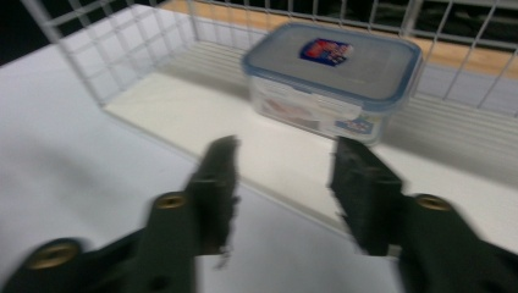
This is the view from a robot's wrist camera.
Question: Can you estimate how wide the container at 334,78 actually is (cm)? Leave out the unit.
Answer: 11.9

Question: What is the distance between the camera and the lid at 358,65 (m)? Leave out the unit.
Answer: 0.191

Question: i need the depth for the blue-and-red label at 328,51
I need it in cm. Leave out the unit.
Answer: 20.5

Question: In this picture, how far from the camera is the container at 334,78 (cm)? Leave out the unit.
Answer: 18.3

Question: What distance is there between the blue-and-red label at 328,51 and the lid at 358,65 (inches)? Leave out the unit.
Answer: 1.1

